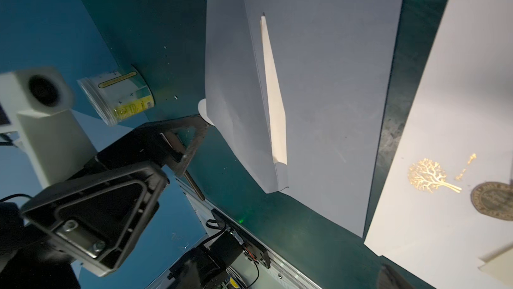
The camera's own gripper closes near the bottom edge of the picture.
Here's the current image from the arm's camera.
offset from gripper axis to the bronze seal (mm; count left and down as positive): -119, -16
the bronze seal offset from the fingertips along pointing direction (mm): 33
